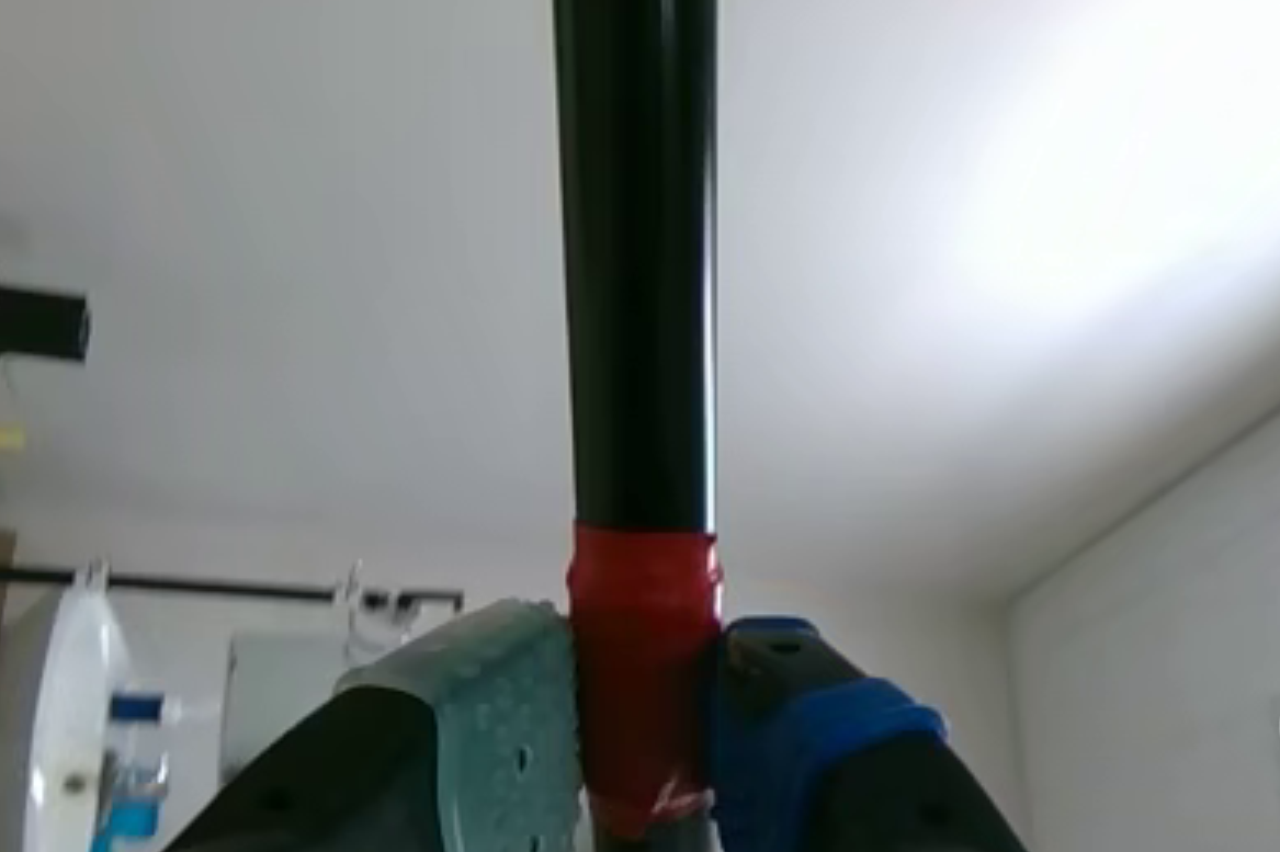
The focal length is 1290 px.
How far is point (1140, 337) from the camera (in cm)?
191.9
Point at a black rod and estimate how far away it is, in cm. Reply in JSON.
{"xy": [630, 231], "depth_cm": 10.6}
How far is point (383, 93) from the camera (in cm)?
136.4
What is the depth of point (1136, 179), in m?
1.58
